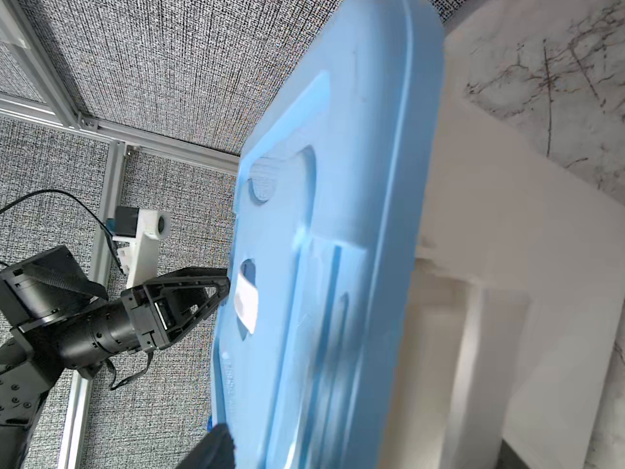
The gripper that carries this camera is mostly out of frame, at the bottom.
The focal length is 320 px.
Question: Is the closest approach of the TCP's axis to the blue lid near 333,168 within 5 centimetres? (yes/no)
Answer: No

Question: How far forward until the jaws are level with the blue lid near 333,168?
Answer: About 0.029 metres

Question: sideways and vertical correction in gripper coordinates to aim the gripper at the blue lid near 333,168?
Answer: 0.001 metres left, 0.068 metres up

